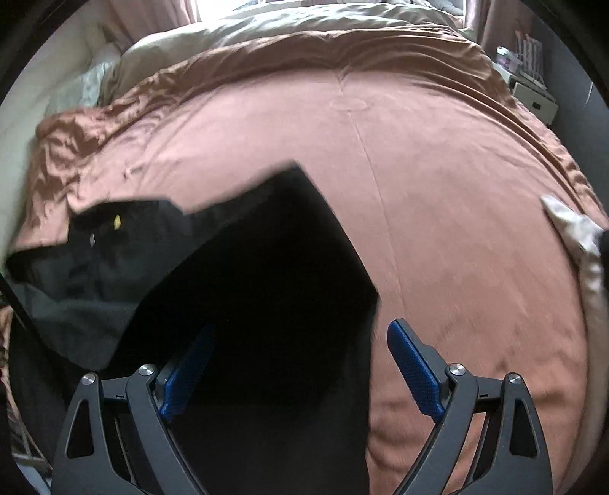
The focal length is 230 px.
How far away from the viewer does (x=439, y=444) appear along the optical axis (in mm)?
42
